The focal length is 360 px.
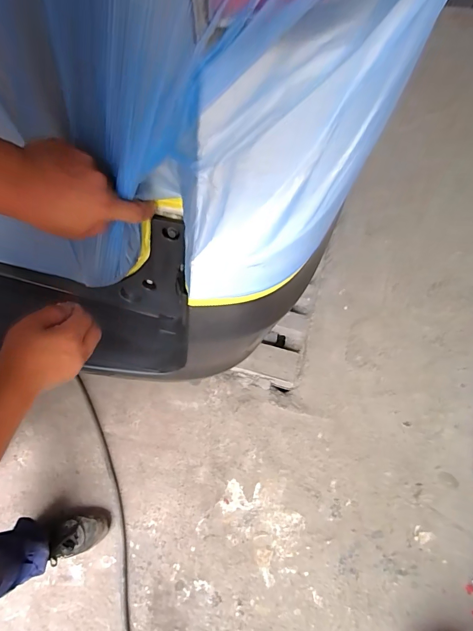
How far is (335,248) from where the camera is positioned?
4.452ft

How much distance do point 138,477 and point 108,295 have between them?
56.9cm

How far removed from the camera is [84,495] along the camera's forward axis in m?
0.871

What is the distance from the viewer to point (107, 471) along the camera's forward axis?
0.898 m

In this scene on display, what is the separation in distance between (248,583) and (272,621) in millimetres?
113

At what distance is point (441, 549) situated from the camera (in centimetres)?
93.0

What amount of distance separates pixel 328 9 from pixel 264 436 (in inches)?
36.78

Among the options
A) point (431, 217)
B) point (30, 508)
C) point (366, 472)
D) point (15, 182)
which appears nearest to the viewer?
point (15, 182)

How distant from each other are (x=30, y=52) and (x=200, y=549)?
0.994 meters

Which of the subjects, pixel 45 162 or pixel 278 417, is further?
pixel 278 417

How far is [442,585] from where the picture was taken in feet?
2.925

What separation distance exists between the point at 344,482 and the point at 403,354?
16.80 inches

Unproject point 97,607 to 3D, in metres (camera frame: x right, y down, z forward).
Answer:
(-0.365, 0.772, 0.750)

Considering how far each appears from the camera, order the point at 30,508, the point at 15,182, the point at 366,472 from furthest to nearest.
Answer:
1. the point at 366,472
2. the point at 30,508
3. the point at 15,182

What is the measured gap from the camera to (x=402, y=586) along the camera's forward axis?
867 mm

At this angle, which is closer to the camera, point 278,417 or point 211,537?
point 211,537

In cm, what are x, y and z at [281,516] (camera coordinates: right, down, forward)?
(12.3, 56.4, 90.4)

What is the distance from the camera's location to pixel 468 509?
978mm

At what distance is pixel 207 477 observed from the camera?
3.034 feet

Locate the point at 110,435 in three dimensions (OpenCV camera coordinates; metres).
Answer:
(-0.376, 0.363, 0.961)

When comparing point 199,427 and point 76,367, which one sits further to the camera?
point 199,427

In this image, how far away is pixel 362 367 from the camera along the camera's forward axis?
3.744 ft

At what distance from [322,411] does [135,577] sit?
0.705 meters
